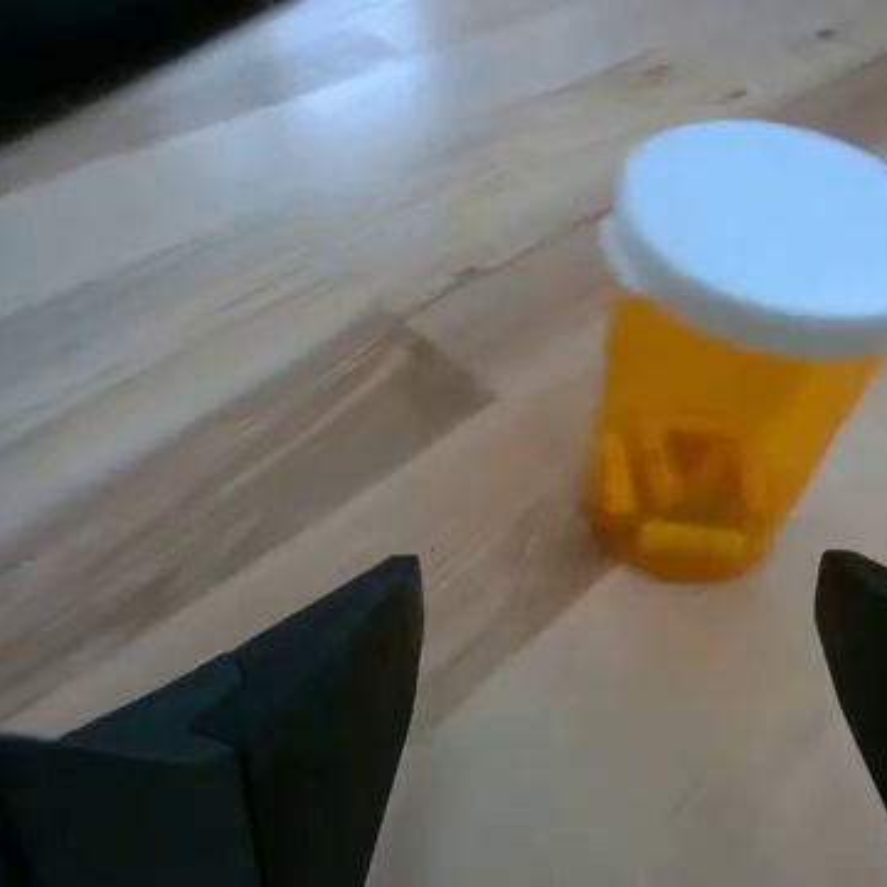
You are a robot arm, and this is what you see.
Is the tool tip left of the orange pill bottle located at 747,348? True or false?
True
